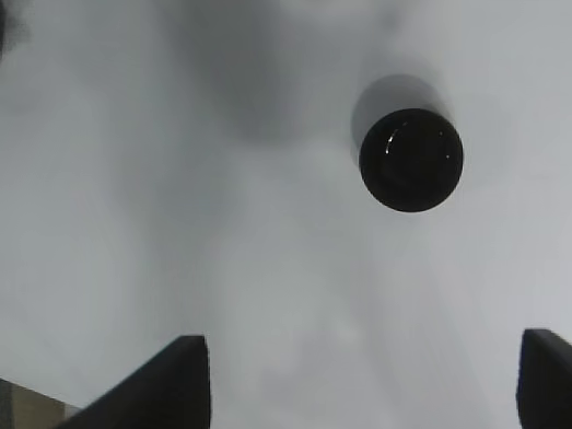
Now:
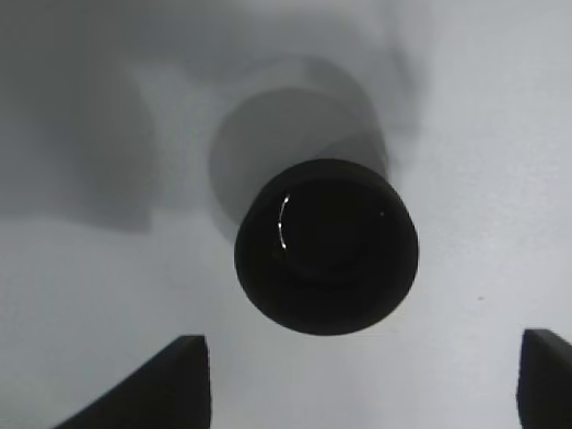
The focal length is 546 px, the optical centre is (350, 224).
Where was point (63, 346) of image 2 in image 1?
[246, 250]
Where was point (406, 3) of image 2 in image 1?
[464, 24]
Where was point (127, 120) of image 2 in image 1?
[298, 100]
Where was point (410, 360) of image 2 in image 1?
[473, 278]
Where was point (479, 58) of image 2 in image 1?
[513, 55]
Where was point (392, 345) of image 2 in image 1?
[458, 264]
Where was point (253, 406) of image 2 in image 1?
[360, 307]
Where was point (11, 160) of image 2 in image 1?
[235, 125]
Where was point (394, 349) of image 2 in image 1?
[460, 268]
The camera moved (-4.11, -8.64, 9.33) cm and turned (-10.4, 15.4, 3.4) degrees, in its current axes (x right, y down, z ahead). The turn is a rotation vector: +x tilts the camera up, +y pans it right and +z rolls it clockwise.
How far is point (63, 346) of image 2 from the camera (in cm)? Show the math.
In image 1: (246, 250)
Lens distortion: small
With the camera's turn undone = (246, 250) rotated by (10.4, -15.4, -3.4) degrees = (79, 159)
Parallax in y = 159 - 346 = -187 px
Pixels from centre = 159 - 224 = -65 px
Depth = (focal length · move down - pixels from centre · move ahead) / parallax = (546 · (-8.64) - (-65) · 9.33) / (-187) = (-4717.44 - (-606.45)) / (-187) = -4110.99 / (-187) = 22.0 cm
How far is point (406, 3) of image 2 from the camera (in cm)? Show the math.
In image 1: (464, 24)
Lens distortion: small
With the camera's turn undone = (464, 24) rotated by (10.4, -15.4, -3.4) degrees = (303, -96)
Parallax in x = 303 - 406 = -103 px
Pixels from centre = 303 - 350 = -47 px
Depth = (focal length · move right - pixels from centre · move ahead) / parallax = (546 · (-4.11) - (-47) · 9.33) / (-103) = (-2244.06 - (-438.51)) / (-103) = -1805.55 / (-103) = 17.5 cm
